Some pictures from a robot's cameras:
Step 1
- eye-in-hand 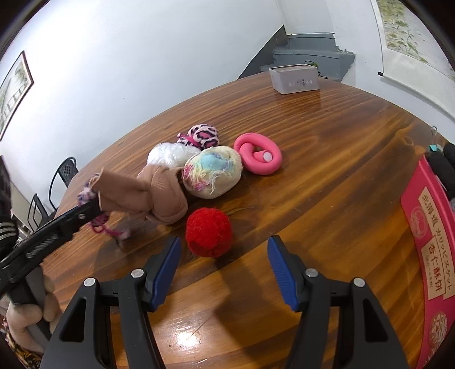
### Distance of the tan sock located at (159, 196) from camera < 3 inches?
Nope.

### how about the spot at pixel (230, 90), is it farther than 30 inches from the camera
Nope.

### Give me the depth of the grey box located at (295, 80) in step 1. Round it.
12 inches.

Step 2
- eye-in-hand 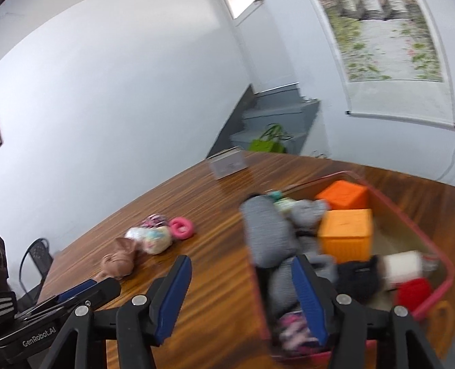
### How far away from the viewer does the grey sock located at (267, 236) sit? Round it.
8 inches.

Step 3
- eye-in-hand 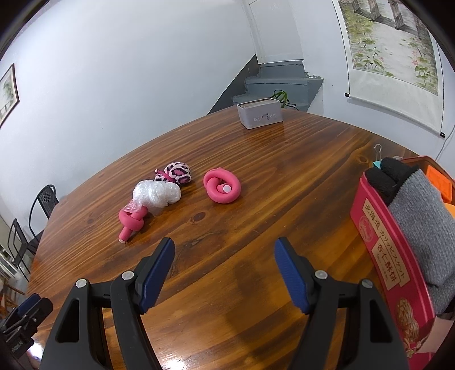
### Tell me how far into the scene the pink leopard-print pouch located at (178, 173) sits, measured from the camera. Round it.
11 inches.

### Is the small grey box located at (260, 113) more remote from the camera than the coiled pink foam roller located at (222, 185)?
Yep.

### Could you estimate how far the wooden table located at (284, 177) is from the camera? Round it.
10 inches.

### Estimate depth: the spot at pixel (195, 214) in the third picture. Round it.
9 inches.

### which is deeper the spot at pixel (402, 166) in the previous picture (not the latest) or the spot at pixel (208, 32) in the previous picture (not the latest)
The spot at pixel (208, 32) in the previous picture (not the latest).

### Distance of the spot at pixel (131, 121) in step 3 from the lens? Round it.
58 inches.

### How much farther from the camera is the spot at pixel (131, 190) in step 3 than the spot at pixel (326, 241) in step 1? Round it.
9 inches.

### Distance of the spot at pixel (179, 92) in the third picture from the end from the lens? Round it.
58 inches.

